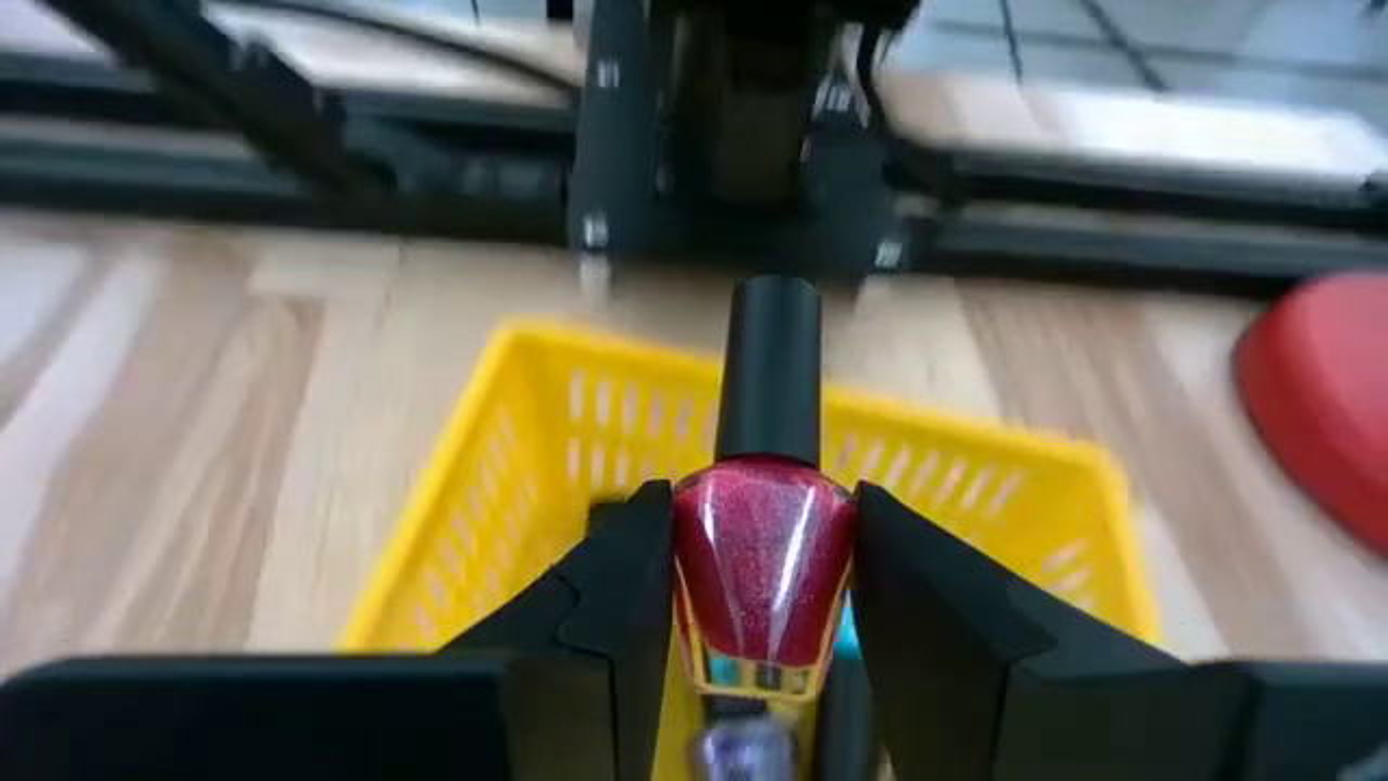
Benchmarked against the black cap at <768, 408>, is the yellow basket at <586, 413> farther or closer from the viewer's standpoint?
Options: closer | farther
farther
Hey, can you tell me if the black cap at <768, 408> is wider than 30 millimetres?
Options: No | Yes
No
